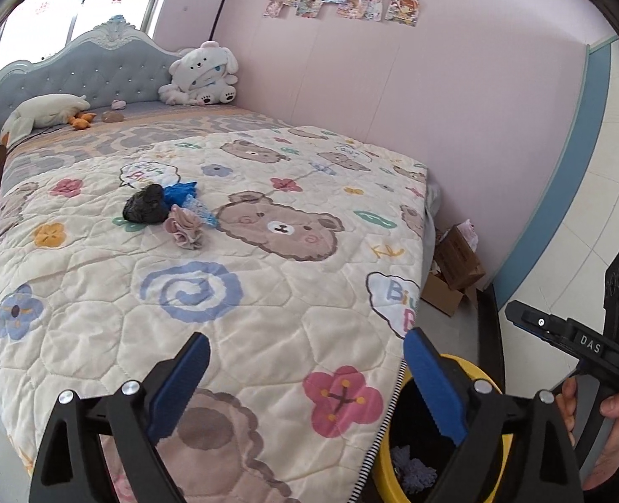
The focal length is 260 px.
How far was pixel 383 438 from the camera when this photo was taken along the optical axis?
21.6 centimetres

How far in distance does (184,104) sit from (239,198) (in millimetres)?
1773

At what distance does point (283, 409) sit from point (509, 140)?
1747mm

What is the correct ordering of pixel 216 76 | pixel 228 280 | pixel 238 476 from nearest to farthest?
pixel 238 476
pixel 228 280
pixel 216 76

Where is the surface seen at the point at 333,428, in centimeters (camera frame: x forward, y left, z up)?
(20.2, -2.3, -16.5)

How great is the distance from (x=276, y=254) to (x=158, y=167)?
412 millimetres

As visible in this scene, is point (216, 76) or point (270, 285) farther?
point (216, 76)

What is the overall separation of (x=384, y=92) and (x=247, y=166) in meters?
1.269

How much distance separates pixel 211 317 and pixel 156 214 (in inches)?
7.94

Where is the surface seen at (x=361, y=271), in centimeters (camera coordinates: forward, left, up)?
(41.1, -8.4, -3.2)

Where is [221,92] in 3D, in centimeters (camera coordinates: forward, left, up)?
(179.9, 73.4, 134.7)

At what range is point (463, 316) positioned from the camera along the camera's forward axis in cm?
136.7

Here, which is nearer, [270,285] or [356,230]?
[270,285]

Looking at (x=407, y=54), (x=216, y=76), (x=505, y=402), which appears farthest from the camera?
(x=216, y=76)

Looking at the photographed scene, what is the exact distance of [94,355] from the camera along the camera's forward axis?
0.519 ft

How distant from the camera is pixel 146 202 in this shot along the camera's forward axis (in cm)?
32.3

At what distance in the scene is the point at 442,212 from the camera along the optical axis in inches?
60.53

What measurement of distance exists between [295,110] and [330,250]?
5.596 feet

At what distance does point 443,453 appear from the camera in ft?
1.086

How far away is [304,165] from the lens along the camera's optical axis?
817 mm

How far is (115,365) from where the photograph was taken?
0.162 metres

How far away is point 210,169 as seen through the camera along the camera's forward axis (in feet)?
1.949

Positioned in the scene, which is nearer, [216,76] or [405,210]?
[405,210]
